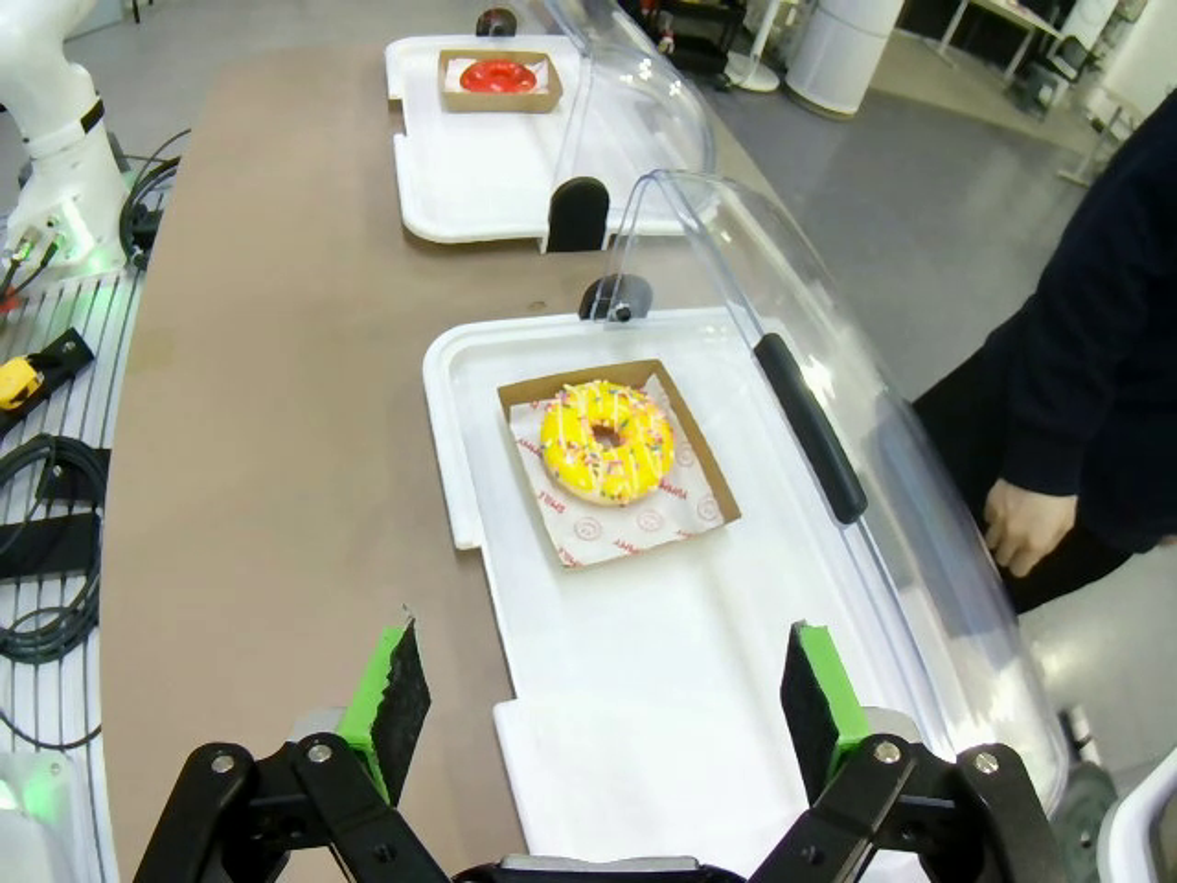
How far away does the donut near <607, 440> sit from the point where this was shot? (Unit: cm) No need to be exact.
about 45 cm

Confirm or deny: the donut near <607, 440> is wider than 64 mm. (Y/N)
Y

